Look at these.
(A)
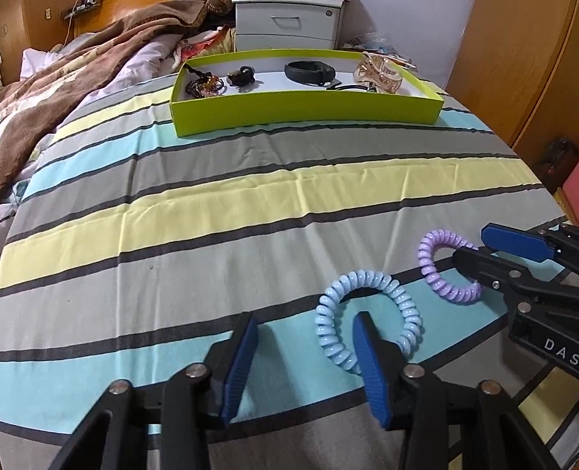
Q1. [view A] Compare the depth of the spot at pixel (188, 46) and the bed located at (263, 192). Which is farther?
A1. the spot at pixel (188, 46)

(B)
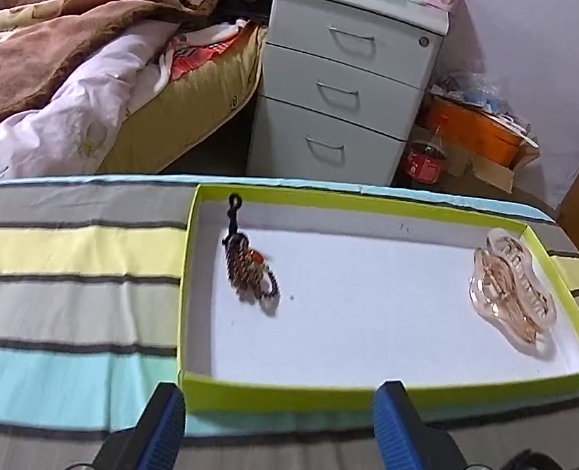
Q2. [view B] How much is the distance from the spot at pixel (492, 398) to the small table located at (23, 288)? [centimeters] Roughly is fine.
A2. around 29cm

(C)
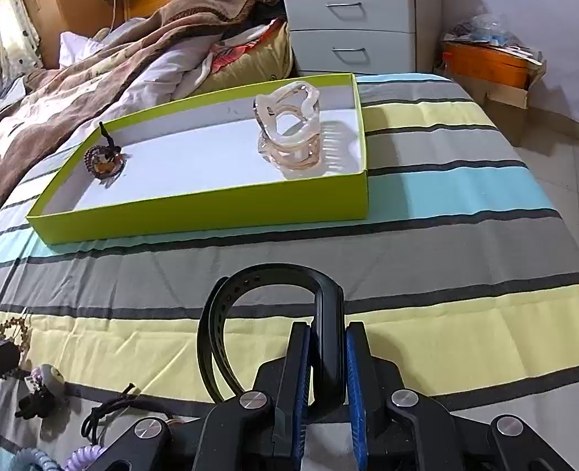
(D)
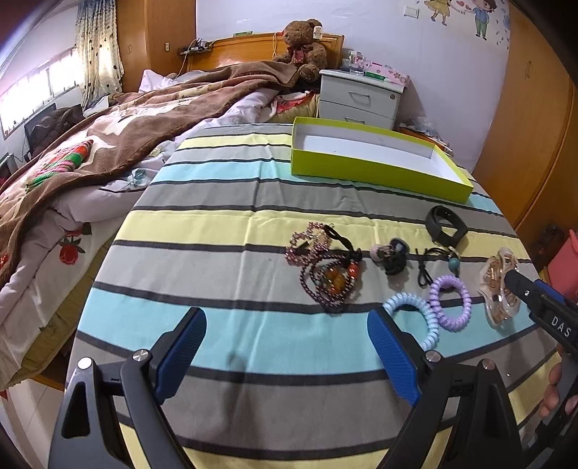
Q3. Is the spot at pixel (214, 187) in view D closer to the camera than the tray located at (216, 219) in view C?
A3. no

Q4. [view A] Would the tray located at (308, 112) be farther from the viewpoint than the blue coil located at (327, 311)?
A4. yes

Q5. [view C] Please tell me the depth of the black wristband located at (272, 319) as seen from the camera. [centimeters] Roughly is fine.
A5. around 16cm

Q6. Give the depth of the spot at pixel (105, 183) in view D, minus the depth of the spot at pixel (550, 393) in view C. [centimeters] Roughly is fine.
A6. 24cm

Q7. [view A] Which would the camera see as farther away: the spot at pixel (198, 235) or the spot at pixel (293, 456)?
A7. the spot at pixel (198, 235)

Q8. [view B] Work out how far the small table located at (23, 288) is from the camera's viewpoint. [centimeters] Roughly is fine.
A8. around 23cm

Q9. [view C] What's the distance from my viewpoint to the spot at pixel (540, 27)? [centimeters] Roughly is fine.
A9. around 77cm

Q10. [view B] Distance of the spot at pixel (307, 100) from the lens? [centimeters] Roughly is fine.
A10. around 99cm

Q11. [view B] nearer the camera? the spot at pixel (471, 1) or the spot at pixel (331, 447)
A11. the spot at pixel (331, 447)

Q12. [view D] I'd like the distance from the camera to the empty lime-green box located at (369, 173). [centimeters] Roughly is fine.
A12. around 24cm

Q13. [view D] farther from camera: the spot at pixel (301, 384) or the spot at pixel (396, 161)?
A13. the spot at pixel (396, 161)

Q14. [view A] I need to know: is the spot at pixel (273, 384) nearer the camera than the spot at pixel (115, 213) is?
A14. yes

